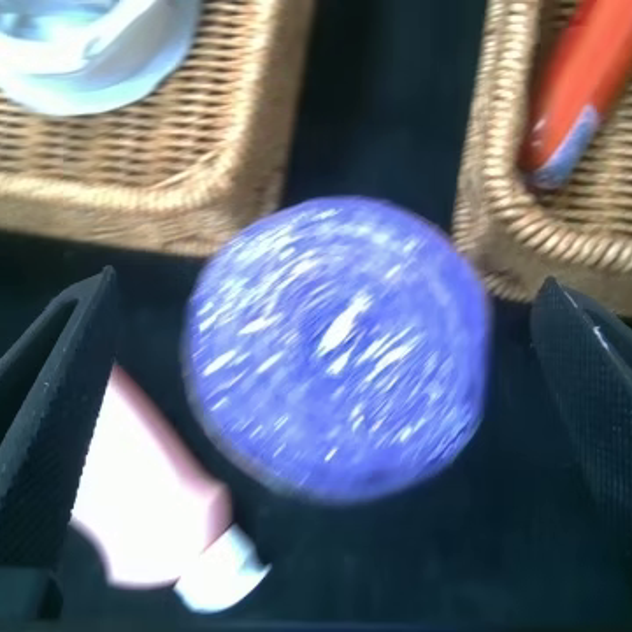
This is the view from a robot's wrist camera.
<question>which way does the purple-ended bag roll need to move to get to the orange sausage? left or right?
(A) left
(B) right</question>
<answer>(B) right</answer>
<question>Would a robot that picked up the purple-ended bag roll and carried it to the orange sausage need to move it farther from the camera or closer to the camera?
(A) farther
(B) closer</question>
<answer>(A) farther</answer>
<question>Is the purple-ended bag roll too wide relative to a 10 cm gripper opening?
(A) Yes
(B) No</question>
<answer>(B) No</answer>
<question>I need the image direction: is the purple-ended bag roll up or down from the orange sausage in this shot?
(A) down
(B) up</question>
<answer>(A) down</answer>
